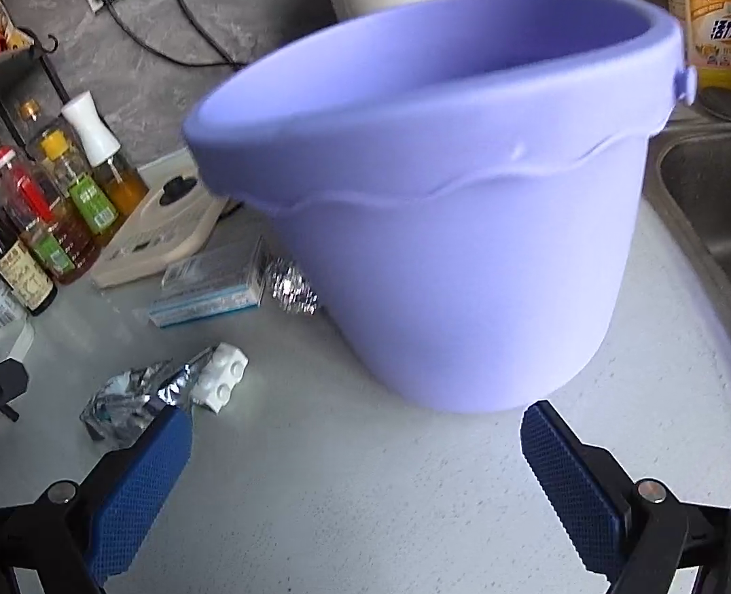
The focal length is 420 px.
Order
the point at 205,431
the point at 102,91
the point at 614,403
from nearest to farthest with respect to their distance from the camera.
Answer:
the point at 614,403 → the point at 205,431 → the point at 102,91

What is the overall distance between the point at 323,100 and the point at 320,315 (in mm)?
140

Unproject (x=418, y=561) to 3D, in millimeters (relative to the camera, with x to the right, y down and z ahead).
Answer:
(24, 116, 155)

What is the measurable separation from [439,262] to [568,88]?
0.056 meters

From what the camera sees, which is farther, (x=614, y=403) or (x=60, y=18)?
(x=60, y=18)

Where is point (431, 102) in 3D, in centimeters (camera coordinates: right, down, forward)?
(1.2, -3.6, 7.1)

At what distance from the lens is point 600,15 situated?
0.133 metres

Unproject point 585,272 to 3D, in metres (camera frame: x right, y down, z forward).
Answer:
(0.073, -0.008, 0.125)

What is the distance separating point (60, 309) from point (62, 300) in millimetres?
22

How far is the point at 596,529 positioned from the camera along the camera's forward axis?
2.54 inches

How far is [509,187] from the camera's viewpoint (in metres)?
0.087

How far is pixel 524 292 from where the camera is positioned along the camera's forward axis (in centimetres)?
12.2

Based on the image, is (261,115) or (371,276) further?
(261,115)

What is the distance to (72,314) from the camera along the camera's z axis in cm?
41.4

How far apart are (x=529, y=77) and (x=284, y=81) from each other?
0.162m

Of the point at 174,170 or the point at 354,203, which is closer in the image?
the point at 354,203

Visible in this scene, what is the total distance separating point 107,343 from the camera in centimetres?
34.5

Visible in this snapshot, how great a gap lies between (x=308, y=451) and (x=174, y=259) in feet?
0.816

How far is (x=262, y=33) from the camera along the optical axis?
419 millimetres

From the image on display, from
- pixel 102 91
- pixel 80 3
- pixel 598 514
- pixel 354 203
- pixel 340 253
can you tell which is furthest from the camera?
pixel 102 91

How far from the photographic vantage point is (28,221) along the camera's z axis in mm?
417

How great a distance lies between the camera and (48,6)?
35.1cm

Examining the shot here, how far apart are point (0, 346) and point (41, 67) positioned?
1.355ft
